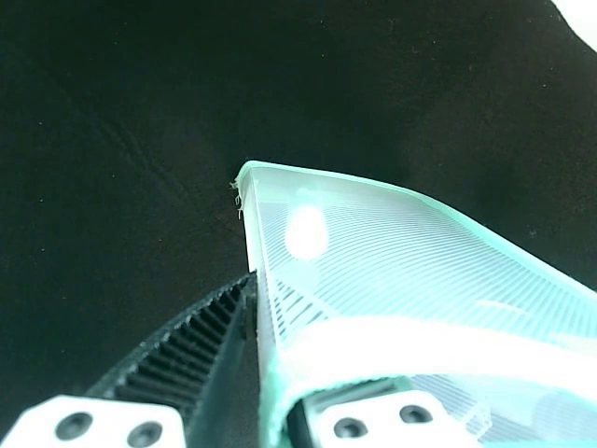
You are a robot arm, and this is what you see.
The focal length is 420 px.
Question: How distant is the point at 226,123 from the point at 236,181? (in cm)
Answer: 4.0 cm

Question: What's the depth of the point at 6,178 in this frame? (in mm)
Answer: 261 mm

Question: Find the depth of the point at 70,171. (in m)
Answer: 0.267 m

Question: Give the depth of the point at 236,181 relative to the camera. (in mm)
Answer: 278 mm

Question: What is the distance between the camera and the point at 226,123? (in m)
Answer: 0.282 m

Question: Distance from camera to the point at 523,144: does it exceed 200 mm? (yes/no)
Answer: yes

